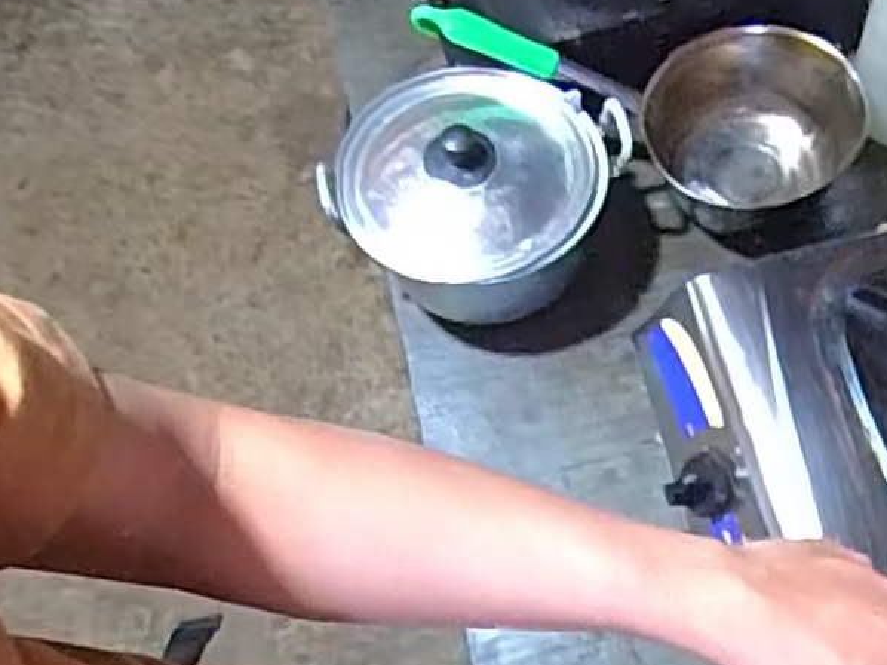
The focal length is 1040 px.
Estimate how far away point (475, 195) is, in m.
0.766
